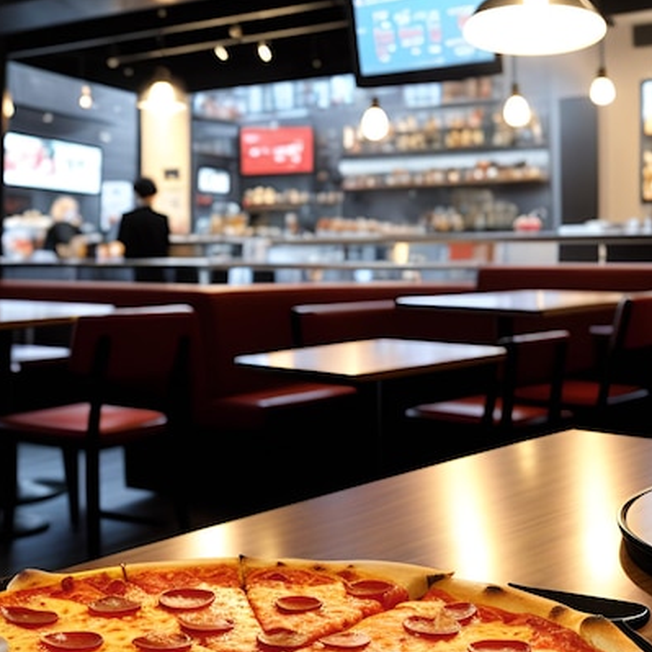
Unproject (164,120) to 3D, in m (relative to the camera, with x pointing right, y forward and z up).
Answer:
(-2.07, 13.25, 2.64)

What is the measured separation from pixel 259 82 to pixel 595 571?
10695 millimetres

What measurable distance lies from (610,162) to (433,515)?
10.9 metres

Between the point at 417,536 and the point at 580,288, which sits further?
the point at 580,288

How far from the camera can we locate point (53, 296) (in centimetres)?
656

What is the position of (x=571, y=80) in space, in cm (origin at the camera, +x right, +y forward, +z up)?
(271, 1122, 271)

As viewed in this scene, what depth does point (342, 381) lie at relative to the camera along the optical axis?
2870 millimetres

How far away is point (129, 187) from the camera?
13.8m

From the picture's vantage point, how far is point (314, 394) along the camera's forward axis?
460 centimetres

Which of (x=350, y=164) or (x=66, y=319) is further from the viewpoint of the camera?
(x=350, y=164)

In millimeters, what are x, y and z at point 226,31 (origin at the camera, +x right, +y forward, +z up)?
(-935, 9734, 2769)

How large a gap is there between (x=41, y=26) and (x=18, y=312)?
508cm

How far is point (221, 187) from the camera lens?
45.7 ft

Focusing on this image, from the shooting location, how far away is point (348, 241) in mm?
8630

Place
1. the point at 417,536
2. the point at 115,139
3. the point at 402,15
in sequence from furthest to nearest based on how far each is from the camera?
the point at 115,139 → the point at 402,15 → the point at 417,536

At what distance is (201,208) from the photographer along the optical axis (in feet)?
45.2

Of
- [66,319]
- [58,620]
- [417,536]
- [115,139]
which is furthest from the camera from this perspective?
[115,139]

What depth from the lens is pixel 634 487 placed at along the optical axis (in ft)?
3.80

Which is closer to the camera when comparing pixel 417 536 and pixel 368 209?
pixel 417 536

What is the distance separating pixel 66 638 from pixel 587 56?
11.3 metres

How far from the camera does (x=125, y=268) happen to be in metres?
7.70

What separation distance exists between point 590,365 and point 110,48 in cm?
696

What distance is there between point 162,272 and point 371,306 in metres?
3.33
